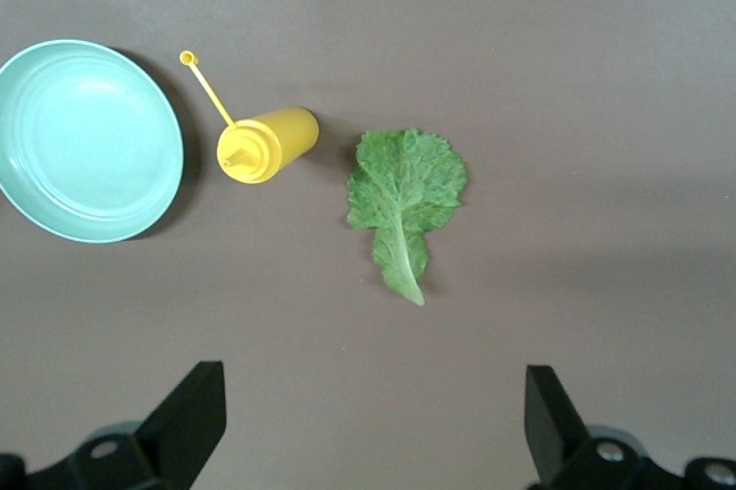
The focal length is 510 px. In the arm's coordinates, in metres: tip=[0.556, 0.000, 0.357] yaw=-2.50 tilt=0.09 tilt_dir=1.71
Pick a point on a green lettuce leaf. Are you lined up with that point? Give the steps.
Green lettuce leaf: pixel (404, 196)
Spot straight below the gripper: (413, 184)
Error right in the image ≈ -0.010 m
Error up in the image ≈ -0.011 m
Image right, in the arm's axes = (cos(yaw), sin(yaw)) = (cos(-2.50), sin(-2.50)) = (-0.801, -0.598)
Image up, in the arm's axes = (-sin(yaw), cos(yaw)) = (0.598, -0.801)
Move = error right · image right + error up · image up = -0.010 · (-0.801, -0.598) + (-0.011) · (0.598, -0.801) = (0.001, 0.015) m
New position = tip + move = (0.556, 0.000) + (0.001, 0.015) = (0.557, 0.015) m
Length of the move = √(0.001² + 0.015²) = 0.015 m
Lined up (within 0.02 m)? 0.015 < 0.02, so yes
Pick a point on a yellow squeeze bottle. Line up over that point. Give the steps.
Yellow squeeze bottle: pixel (266, 145)
Spot straight below the gripper: (413, 184)
Error right in the image ≈ -0.101 m
Error up in the image ≈ 0.053 m
Image right, in the arm's axes = (cos(yaw), sin(yaw)) = (cos(-2.50), sin(-2.50)) = (-0.801, -0.598)
Image up, in the arm's axes = (-sin(yaw), cos(yaw)) = (0.598, -0.801)
Move = error right · image right + error up · image up = -0.101 · (-0.801, -0.598) + 0.053 · (0.598, -0.801) = (0.113, 0.018) m
New position = tip + move = (0.556, 0.000) + (0.113, 0.018) = (0.669, 0.018) m
Length of the move = √(0.113² + 0.018²) = 0.114 m
Already lined up (within 0.02 m)? 0.114 ≥ 0.02, so no
